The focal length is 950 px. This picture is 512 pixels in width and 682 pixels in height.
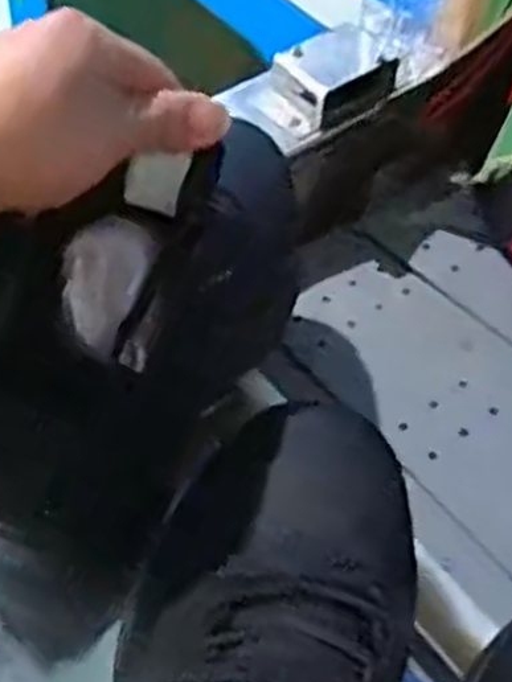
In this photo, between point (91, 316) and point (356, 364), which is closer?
point (91, 316)

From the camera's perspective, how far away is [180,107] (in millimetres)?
409

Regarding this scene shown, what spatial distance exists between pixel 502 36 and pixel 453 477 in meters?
0.29

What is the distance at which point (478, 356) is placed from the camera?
0.63m

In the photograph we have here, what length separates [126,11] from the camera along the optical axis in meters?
1.30

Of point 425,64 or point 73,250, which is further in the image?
point 425,64

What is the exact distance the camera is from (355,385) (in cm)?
60.9

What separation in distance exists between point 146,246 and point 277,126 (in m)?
0.27

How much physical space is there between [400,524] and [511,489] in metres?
0.18

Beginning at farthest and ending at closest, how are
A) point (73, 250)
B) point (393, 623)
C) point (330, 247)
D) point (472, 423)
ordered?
1. point (330, 247)
2. point (472, 423)
3. point (73, 250)
4. point (393, 623)

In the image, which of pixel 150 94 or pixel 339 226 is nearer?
pixel 150 94

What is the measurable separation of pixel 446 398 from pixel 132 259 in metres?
0.27

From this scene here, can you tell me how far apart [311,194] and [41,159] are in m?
0.34

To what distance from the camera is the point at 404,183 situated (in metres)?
0.70

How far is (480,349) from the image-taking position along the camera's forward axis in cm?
63.5

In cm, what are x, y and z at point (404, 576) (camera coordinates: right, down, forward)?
(6.0, 9.6, 39.6)

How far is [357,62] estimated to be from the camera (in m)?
0.66

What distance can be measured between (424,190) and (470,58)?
0.10m

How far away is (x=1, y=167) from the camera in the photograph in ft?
1.18

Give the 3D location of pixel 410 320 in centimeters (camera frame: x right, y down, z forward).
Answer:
(10.3, -1.4, 64.8)

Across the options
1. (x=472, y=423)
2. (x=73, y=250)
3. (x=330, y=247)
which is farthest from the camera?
(x=330, y=247)

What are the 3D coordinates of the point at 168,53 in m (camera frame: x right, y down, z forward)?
(-0.124, -0.410, 1.341)

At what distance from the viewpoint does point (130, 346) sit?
0.43 metres
